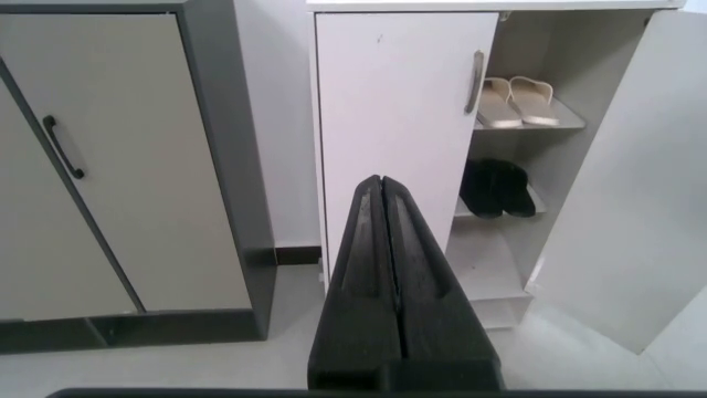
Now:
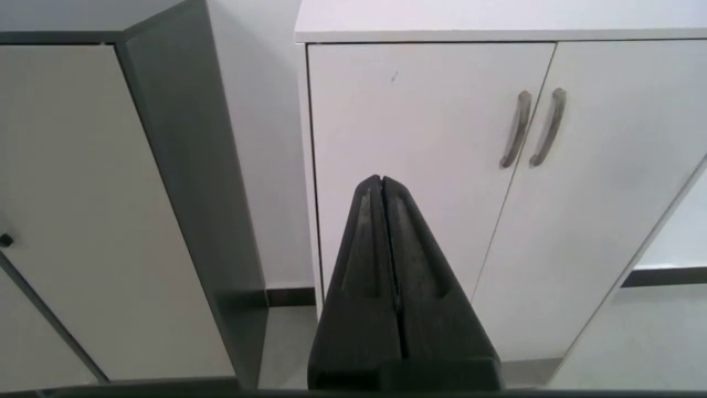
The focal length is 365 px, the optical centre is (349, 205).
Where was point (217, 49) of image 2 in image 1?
[238, 29]
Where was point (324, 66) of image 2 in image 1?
[329, 34]
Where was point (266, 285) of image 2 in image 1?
[276, 244]
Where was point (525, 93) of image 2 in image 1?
[478, 52]
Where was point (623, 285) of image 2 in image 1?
hidden
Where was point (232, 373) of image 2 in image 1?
[249, 306]
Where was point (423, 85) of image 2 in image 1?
[401, 46]
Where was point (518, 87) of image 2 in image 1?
[472, 48]
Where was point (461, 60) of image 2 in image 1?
[428, 26]
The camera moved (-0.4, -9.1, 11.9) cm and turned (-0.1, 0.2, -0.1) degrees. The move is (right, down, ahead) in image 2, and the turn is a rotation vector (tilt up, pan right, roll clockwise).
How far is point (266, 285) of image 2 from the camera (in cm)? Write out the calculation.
Same point in image 1: (276, 244)
Lens distortion: small
Without the rotation = (276, 244) rotated by (0.1, -0.2, 0.1) degrees = (275, 243)
Parallax in y = 243 − 285 = -42 px
Pixels from centre = 243 − 205 = 38 px
Depth = (focal length × move down − pixels from centre × move ahead) / parallax = (365 × (-9.1) − 38 × 11.9) / (-42) = (-3321.5 − 452.2) / (-42) = -3773.7 / (-42) = 89.8 cm
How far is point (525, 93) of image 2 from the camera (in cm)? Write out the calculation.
Same point in image 1: (478, 52)
Lens distortion: small
Without the rotation = (478, 52) rotated by (0.1, -0.2, 0.1) degrees = (477, 52)
Parallax in x = 477 − 525 = -48 px
Pixels from centre = 477 − 349 = 128 px
Depth = (focal length × move right − pixels from centre × move ahead) / parallax = (365 × (-0.4) − 128 × 11.9) / (-48) = (-146 − 1523.2) / (-48) = -1669.2 / (-48) = 34.8 cm
